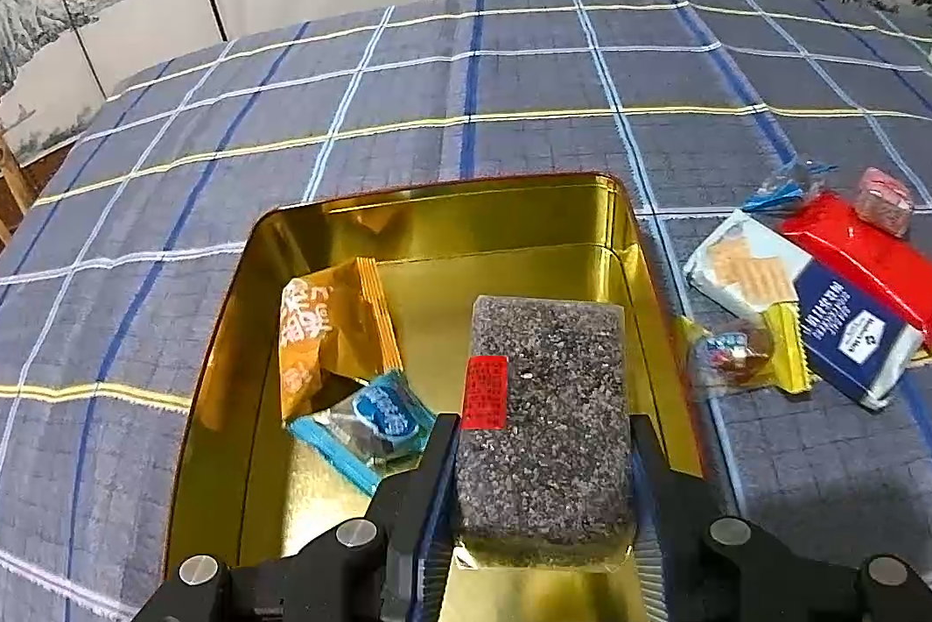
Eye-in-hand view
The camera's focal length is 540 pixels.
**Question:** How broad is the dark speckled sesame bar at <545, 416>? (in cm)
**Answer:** 3.4 cm

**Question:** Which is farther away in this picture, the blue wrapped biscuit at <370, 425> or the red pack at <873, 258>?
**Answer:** the red pack

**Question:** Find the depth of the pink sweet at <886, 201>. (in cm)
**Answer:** 25.3 cm

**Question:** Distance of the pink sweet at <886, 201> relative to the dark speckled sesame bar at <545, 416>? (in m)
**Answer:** 0.252 m

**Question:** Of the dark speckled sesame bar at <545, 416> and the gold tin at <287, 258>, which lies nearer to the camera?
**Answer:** the dark speckled sesame bar

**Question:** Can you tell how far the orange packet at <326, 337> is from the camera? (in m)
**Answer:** 0.205 m

